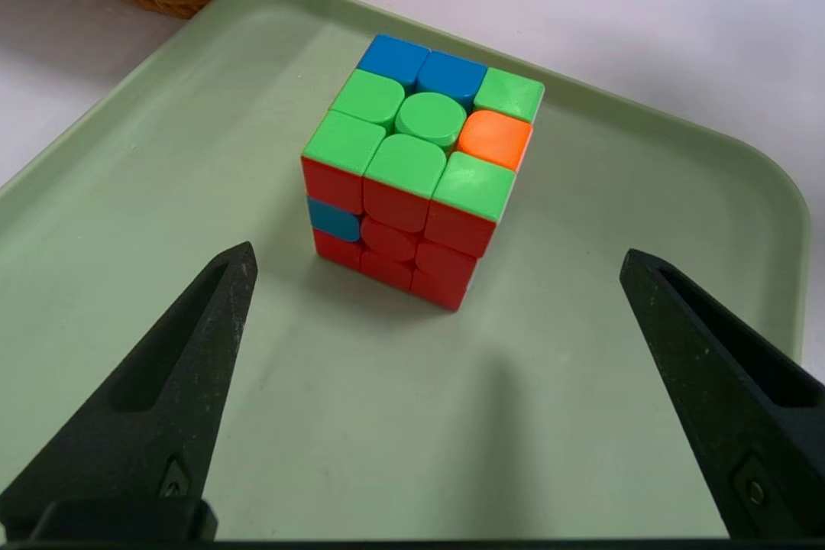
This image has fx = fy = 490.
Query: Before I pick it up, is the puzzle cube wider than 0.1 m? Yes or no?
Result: No.
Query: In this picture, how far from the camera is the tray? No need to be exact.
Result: About 0.15 m.
